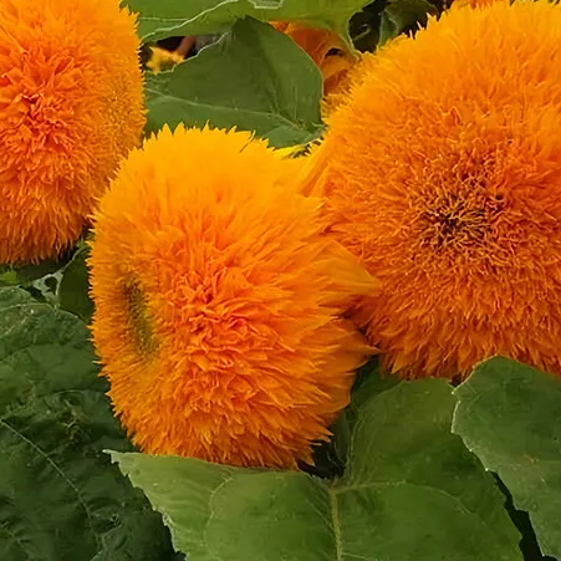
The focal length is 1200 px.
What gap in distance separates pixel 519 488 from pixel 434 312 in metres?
0.07

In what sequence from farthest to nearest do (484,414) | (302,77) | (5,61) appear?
1. (302,77)
2. (5,61)
3. (484,414)

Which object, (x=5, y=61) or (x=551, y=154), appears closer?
(x=551, y=154)

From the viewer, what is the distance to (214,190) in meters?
0.46

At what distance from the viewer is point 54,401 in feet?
1.91

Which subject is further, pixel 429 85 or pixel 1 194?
pixel 1 194

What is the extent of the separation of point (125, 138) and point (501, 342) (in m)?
0.25

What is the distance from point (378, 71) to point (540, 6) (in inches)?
2.6

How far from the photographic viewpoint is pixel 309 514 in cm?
45

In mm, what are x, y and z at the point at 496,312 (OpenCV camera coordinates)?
(77, 12, 437)

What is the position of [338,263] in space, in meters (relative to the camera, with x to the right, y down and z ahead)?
(0.02, -0.01, 0.46)

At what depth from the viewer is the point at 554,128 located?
429 millimetres

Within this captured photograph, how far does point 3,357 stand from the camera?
0.59 metres

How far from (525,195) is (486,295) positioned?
0.12ft

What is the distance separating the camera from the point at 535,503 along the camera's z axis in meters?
0.41

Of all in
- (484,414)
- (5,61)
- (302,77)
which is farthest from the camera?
(302,77)

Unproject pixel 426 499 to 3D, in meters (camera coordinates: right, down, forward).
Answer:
(0.05, 0.08, 0.45)

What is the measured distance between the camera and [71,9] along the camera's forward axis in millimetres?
575

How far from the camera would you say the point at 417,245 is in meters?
0.45

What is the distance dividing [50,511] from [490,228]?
26 centimetres

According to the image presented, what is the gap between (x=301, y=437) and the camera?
18.8 inches

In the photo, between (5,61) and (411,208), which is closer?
(411,208)

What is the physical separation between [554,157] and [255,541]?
0.17 metres
